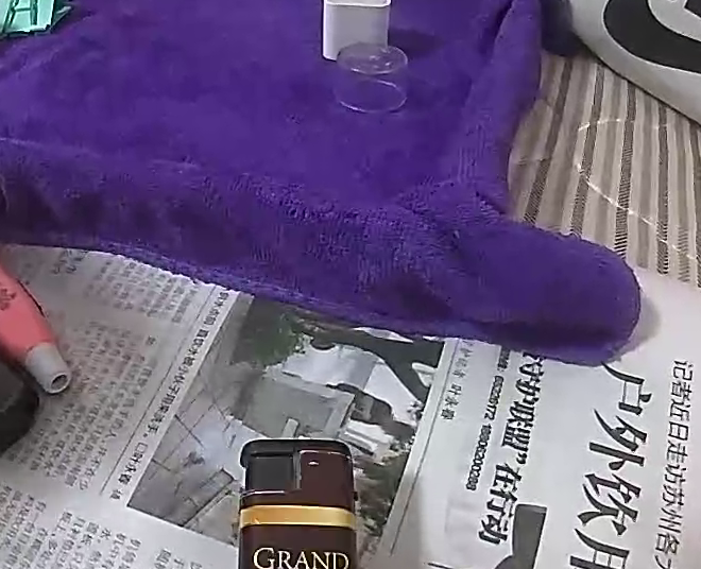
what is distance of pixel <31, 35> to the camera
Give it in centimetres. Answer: about 30.8 cm
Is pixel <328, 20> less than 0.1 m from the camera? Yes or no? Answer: no
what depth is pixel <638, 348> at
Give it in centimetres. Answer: about 17.7 cm
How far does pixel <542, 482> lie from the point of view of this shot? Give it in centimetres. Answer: about 15.0 cm
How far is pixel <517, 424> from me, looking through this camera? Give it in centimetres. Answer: about 16.2 cm
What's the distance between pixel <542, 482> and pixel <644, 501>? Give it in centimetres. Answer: about 2.8 cm
